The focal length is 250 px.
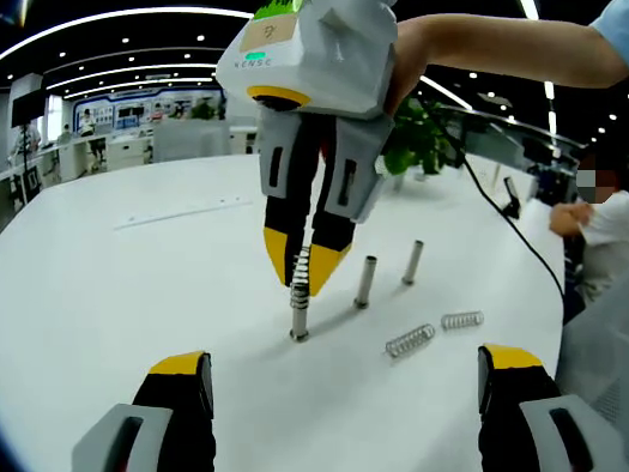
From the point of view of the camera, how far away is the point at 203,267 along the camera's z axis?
0.298 meters

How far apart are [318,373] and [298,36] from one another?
21.4cm

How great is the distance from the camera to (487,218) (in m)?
0.610

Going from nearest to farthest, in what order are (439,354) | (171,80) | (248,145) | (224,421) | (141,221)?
(224,421), (439,354), (141,221), (248,145), (171,80)

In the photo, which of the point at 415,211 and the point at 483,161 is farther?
the point at 483,161

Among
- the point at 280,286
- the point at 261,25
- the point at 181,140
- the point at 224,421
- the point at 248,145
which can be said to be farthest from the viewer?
the point at 248,145

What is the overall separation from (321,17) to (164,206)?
50.1 centimetres

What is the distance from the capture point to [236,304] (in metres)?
0.248

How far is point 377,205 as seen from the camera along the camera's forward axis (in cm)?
58.8

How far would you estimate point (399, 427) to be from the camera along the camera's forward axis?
13.7 centimetres

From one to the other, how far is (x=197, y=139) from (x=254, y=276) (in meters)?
1.229

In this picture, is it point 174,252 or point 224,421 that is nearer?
point 224,421

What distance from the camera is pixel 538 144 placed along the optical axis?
131.64 inches

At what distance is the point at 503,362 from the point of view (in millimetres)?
73

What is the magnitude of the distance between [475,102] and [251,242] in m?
6.498

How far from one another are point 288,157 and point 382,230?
1.082ft

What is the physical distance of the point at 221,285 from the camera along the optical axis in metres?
0.272

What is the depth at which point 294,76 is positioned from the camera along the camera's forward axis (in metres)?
0.077

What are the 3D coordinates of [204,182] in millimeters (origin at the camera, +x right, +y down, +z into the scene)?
(-300, -142, 630)

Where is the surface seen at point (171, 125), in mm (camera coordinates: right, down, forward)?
(-782, -585, 1117)

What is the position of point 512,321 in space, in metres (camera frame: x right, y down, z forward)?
(0.245, 0.110, 0.234)

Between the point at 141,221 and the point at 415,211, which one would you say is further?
the point at 415,211

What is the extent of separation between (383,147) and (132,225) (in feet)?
1.457
